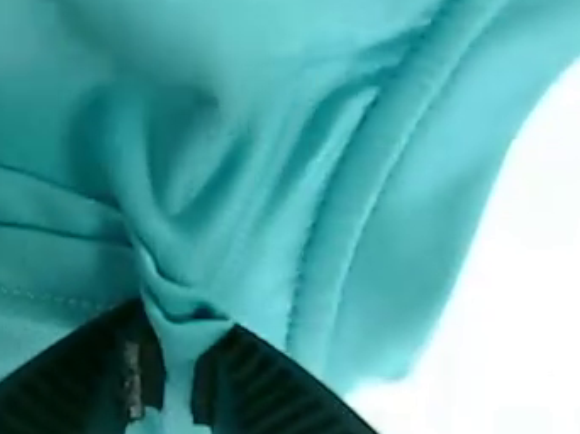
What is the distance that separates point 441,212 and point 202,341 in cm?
5.8

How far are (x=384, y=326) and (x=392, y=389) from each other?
0.074 feet

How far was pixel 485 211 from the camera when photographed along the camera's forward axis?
0.538ft

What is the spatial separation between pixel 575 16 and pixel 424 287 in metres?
0.059

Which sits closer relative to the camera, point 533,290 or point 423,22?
point 423,22

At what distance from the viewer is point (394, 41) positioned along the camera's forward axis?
0.463ft

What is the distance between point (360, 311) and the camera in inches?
6.25

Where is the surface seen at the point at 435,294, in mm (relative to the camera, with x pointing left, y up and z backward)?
(-29, -16, -160)

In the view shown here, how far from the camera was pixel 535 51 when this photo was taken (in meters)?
0.150

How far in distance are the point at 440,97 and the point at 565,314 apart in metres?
0.063

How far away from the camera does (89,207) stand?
13.5cm

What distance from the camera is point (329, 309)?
15.3 centimetres

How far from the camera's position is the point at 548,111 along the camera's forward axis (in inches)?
6.41

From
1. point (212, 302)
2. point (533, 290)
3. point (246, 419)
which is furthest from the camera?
point (533, 290)

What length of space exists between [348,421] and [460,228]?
0.064 m

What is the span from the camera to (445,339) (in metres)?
0.175

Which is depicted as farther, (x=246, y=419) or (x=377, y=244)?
(x=377, y=244)

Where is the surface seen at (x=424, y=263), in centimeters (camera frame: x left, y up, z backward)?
(-2.7, -0.9, -15.8)

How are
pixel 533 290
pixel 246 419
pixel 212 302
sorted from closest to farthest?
1. pixel 246 419
2. pixel 212 302
3. pixel 533 290

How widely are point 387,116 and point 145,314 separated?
0.187ft

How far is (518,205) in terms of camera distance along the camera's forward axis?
168 mm

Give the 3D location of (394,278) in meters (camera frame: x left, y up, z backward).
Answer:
(-0.021, -0.013, -0.158)

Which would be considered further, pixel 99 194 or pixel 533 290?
pixel 533 290
